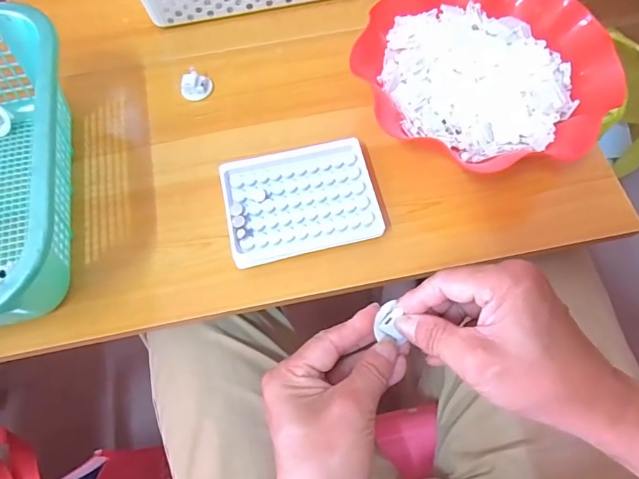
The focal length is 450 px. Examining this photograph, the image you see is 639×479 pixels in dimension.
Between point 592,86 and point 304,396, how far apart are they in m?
0.37

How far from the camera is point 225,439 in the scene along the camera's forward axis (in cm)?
38.4

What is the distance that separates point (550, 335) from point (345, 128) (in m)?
0.28

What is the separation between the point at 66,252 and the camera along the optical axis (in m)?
0.38

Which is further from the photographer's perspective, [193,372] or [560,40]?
[560,40]

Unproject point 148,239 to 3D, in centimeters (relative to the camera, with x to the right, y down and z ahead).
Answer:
(-15.6, 0.0, 41.0)

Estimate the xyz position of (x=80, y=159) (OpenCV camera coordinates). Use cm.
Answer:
(-23.8, -8.0, 44.4)

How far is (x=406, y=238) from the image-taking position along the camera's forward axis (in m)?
0.41

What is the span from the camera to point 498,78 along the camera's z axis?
0.42 meters

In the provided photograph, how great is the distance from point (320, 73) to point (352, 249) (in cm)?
19.9

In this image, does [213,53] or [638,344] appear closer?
[213,53]

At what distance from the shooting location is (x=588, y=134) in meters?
0.38

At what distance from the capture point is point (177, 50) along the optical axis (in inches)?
19.77

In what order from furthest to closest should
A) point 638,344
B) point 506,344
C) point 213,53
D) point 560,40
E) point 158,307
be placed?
point 638,344, point 213,53, point 560,40, point 158,307, point 506,344

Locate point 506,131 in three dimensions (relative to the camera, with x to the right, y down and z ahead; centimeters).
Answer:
(16.9, -9.8, 41.0)

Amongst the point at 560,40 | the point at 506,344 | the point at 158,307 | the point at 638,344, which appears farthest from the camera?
the point at 638,344

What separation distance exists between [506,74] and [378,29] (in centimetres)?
12.7

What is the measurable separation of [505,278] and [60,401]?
34.36 inches

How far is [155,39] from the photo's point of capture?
1.676 feet

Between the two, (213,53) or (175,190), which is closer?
(175,190)

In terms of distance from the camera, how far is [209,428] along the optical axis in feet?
1.26

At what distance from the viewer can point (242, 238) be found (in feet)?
1.25
